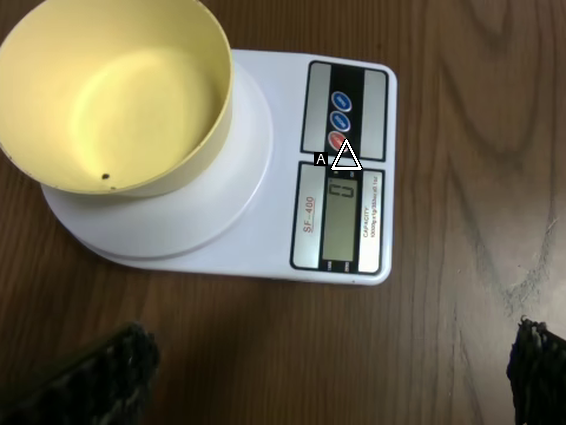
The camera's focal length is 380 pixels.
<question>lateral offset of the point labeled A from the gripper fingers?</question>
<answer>right by 0.007 m</answer>
